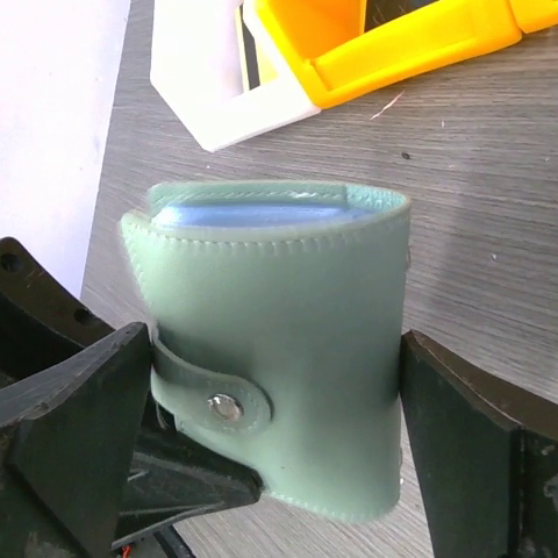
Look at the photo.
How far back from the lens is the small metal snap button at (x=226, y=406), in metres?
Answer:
0.138 m
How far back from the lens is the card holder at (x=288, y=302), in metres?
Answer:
0.119 m
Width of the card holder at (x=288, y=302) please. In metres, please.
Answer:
0.067 m
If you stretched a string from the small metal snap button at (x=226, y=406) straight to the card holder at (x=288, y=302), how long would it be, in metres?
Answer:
0.039 m
